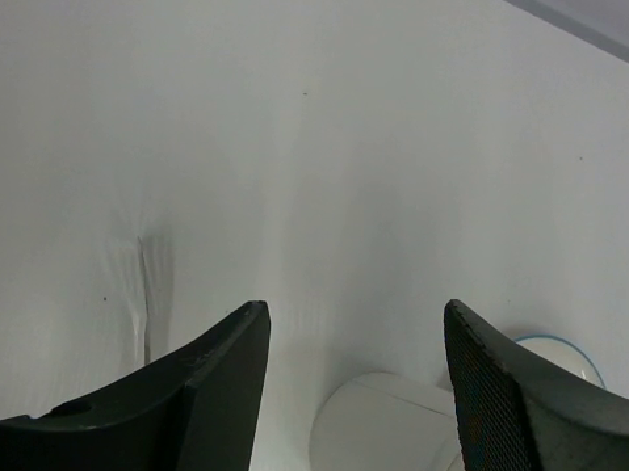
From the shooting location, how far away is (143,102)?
34.5cm

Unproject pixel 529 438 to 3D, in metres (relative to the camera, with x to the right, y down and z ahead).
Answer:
(0.032, 0.030, 0.074)

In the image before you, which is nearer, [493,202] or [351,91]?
[351,91]

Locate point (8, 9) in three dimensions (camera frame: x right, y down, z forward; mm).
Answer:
(-182, -135, 320)

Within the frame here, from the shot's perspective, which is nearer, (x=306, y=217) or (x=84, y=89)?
(x=84, y=89)

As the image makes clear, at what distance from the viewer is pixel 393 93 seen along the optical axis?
1.383ft

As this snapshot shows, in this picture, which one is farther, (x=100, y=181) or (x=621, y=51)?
(x=621, y=51)

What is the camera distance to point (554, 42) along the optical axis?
0.502m

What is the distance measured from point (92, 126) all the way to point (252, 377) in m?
0.258

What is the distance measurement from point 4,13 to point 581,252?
506 mm

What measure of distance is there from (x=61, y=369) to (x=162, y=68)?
202 millimetres

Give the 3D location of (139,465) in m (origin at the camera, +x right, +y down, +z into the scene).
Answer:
(-0.022, 0.029, 0.066)

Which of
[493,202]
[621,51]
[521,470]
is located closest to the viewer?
[521,470]

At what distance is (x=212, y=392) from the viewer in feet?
0.314

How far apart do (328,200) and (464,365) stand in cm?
27.8

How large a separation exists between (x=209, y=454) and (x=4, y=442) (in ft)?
0.179

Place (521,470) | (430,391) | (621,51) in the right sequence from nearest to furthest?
(521,470) → (430,391) → (621,51)

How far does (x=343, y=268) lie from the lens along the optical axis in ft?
1.285

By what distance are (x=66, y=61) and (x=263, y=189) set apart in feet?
0.479

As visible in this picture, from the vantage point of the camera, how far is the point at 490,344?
0.345ft

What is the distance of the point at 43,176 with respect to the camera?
319mm

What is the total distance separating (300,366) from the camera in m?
0.372

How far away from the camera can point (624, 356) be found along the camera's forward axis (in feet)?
1.668
